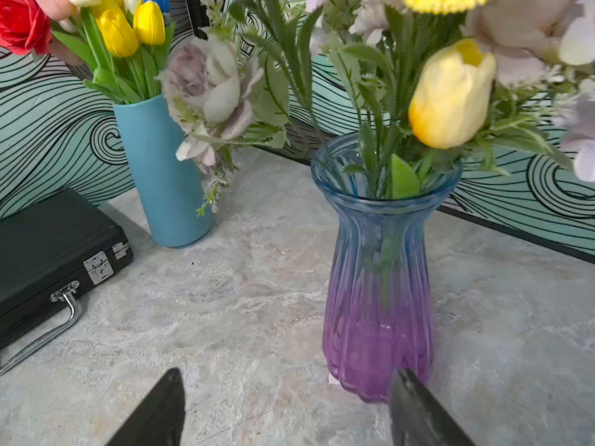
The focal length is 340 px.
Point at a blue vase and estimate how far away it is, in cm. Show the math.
Position in the image: (164, 177)
Opposite edges: (143, 101), (187, 244)
Size in the image = sqrt((187 - 143)^2 + (244 - 101)^2) = 150 px
True size ≈ 21.3 cm
Distance = focal length * true size / size in the image = 340 * 21.3 / 150 = 48.3 cm
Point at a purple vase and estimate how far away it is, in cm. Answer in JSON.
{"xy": [378, 323], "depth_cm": 27.1}
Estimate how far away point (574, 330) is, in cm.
36.6
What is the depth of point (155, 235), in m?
0.53
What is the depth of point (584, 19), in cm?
13.9
